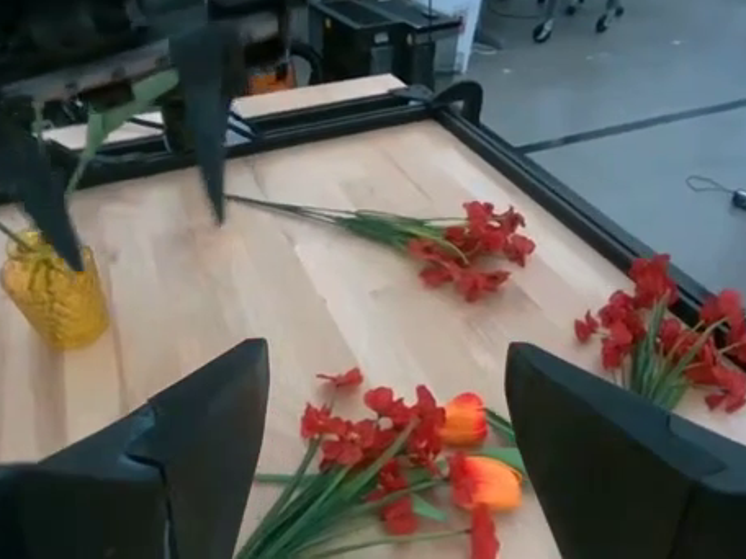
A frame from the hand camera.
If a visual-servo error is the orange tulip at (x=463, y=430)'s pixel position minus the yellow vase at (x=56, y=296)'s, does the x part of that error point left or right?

right

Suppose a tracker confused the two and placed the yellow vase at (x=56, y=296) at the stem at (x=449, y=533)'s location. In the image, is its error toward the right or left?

right

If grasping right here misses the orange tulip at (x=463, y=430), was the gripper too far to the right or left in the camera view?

left

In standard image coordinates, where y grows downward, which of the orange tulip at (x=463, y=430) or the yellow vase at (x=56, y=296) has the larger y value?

the orange tulip

